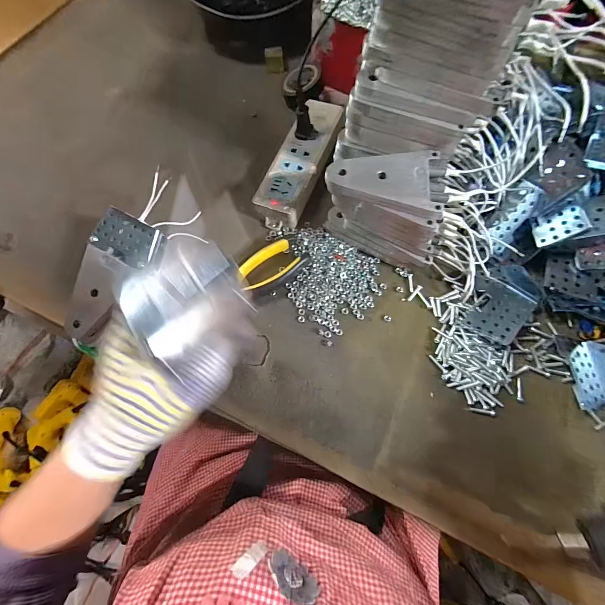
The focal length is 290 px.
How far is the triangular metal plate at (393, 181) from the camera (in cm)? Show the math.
Endpoints: (329, 192), (441, 183)
True size ≈ 10.3 cm
Size in the image = √((441 − 329)² + (192 − 183)²) = 112 px
Depth = focal length × true size ÷ size in the image = 290 × 10.3 ÷ 112 = 26.7 cm
